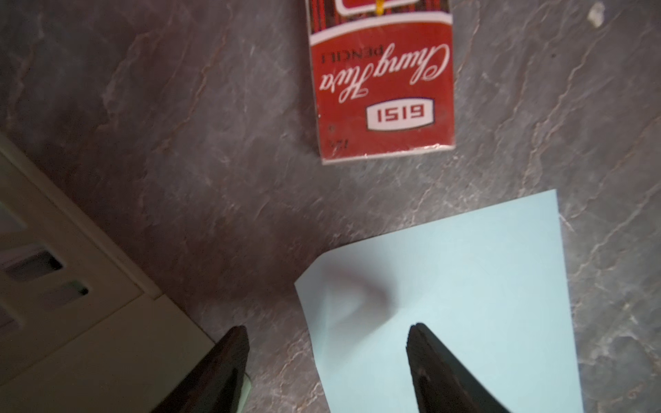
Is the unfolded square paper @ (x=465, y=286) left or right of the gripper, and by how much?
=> right: 62 millimetres
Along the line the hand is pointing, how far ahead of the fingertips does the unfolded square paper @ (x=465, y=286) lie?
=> approx. 16 millimetres
